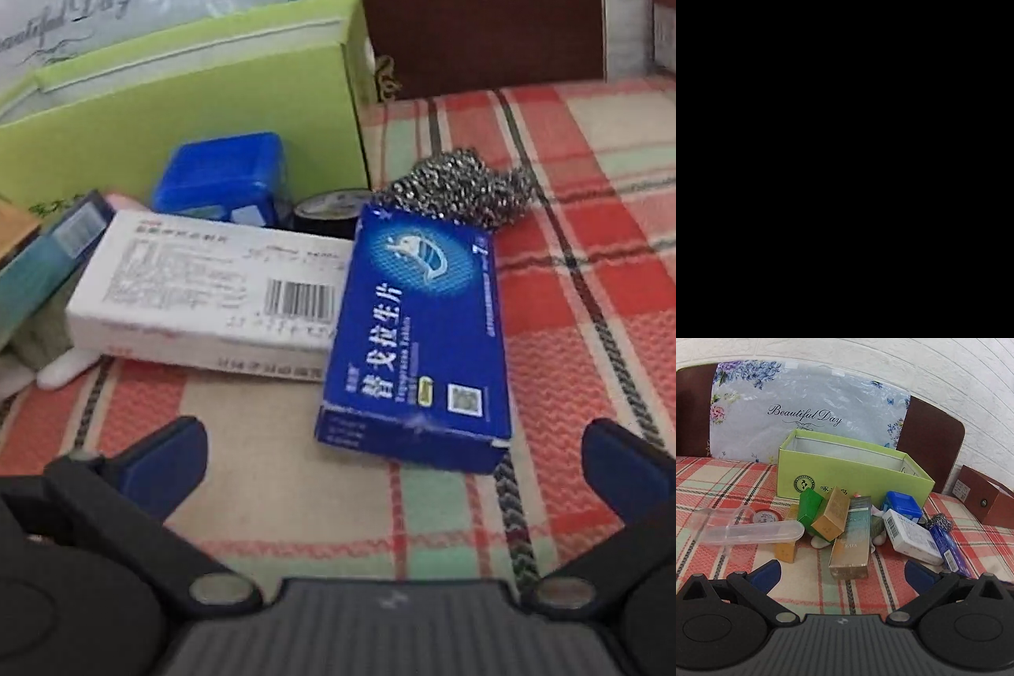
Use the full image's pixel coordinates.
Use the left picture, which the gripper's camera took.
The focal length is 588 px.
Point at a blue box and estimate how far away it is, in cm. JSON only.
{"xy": [418, 340], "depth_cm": 18.1}
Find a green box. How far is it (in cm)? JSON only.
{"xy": [154, 116], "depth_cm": 26.8}
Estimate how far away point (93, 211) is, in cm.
24.6
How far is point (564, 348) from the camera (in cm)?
20.8
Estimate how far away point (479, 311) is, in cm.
19.7
